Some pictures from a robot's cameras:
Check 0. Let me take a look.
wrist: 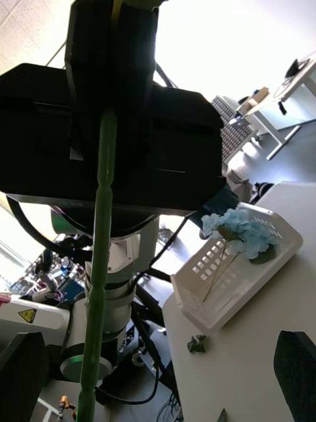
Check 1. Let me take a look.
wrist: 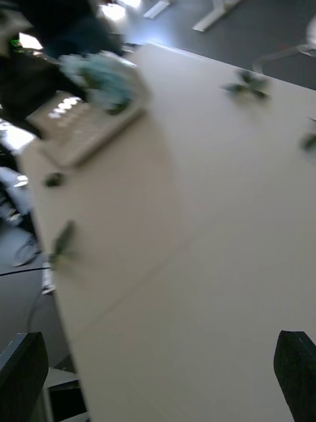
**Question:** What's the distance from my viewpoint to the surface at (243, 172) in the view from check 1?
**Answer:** The surface at (243, 172) in the view from check 1 sits about 52.4 cm away.

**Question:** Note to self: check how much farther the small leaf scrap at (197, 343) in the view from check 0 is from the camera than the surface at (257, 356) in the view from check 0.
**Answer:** 16.3 cm behind.

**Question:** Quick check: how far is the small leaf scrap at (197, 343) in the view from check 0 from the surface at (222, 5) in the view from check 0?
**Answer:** Somewhere around 326.9 cm.

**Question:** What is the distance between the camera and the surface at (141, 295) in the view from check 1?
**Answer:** Depth: 48.9 cm.

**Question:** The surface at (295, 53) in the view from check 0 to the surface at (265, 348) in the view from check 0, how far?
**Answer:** 290.1 cm

